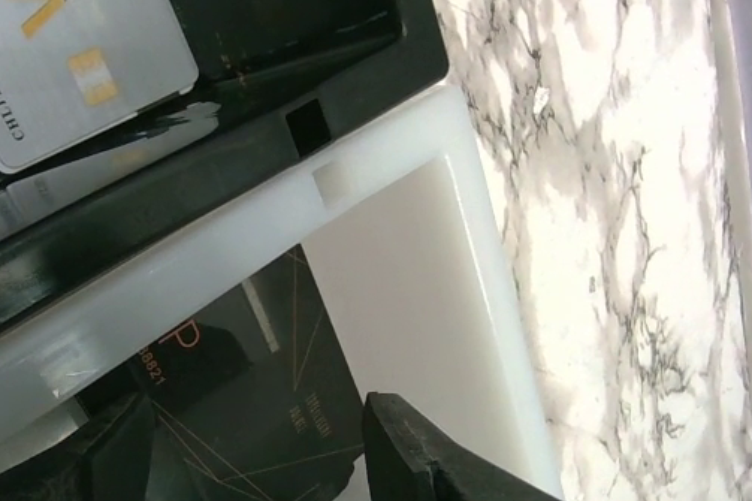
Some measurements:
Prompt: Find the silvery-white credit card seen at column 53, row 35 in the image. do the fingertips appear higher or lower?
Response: Lower.

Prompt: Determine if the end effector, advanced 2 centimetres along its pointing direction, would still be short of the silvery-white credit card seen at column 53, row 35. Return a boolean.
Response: True

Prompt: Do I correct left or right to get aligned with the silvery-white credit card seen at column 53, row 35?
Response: Left.

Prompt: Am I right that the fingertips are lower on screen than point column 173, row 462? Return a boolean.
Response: False.

